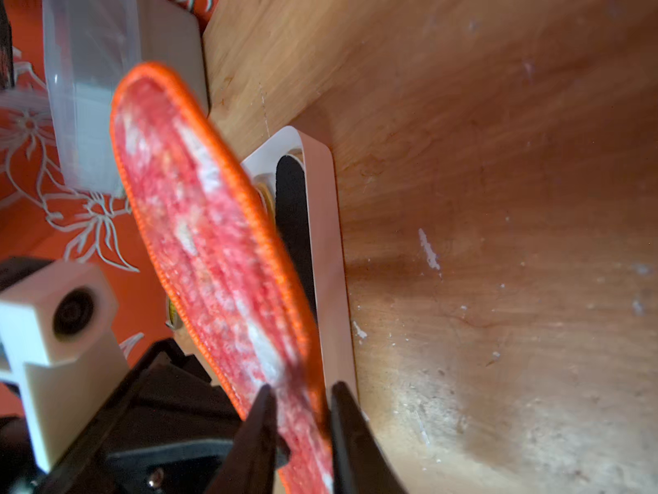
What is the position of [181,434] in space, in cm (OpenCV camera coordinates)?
(-6.6, 7.8, 11.9)

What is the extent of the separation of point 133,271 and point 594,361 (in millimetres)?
878

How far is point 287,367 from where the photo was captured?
9.4cm

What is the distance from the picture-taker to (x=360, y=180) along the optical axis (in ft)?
0.770

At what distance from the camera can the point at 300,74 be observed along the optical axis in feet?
0.946

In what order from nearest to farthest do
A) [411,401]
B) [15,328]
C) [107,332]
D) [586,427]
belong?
[15,328] < [107,332] < [586,427] < [411,401]

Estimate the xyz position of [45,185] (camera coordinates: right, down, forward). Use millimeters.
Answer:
(-695, -139, 608)

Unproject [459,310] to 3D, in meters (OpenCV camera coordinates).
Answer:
(0.081, 0.037, 0.183)

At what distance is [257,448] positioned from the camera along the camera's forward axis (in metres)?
0.067

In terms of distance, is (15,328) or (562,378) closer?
(15,328)

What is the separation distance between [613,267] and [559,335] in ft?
0.122

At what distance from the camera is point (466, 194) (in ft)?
0.582

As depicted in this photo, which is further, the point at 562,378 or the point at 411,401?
the point at 411,401

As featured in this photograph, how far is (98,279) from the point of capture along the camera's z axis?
0.362ft

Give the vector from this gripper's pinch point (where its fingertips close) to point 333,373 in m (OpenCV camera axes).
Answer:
(0.011, 0.045, 0.127)

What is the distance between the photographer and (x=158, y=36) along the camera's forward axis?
0.414 meters

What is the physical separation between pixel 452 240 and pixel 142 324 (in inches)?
32.27

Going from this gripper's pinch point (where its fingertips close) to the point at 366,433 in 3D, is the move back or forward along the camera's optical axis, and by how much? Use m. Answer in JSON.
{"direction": "back", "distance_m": 0.023}

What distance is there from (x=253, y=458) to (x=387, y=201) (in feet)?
0.600

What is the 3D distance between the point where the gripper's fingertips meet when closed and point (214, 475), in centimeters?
9.4

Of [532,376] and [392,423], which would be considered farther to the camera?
[392,423]

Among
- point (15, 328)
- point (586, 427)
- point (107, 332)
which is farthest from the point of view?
point (586, 427)

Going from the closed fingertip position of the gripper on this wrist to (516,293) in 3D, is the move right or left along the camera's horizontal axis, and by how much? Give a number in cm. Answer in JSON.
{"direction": "right", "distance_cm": 11.0}

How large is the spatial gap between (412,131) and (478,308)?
117mm

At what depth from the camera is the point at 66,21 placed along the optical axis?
328 millimetres

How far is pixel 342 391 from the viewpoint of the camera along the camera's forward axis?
8.9cm

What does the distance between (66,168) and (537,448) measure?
0.753 m
